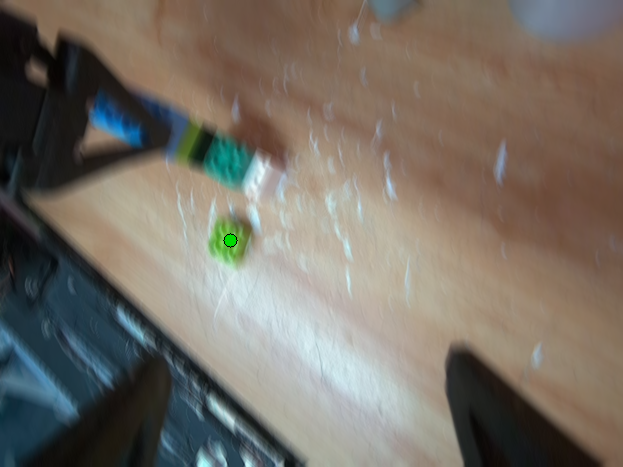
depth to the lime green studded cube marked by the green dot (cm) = 28.7
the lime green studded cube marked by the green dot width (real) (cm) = 3.7
